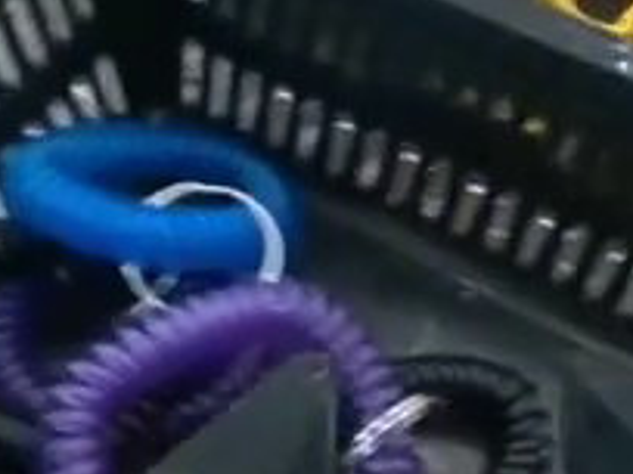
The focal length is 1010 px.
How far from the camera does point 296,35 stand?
0.608 feet

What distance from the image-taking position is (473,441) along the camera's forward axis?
0.533 ft

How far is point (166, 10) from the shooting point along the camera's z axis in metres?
0.20

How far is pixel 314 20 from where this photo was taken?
180 millimetres

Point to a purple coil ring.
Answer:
(187, 407)

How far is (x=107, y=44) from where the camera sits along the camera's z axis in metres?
0.19
